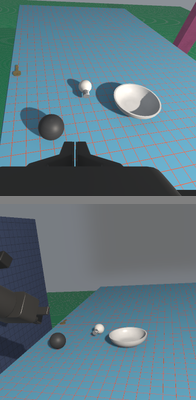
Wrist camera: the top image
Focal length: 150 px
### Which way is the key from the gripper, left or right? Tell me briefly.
Looks like left.

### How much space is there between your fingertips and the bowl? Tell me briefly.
25.6 cm in a straight line.

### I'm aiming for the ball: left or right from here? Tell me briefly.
I'm going with left.

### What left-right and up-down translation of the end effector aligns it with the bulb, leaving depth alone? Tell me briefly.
The offset is 2.1 cm right and 3.5 cm up.

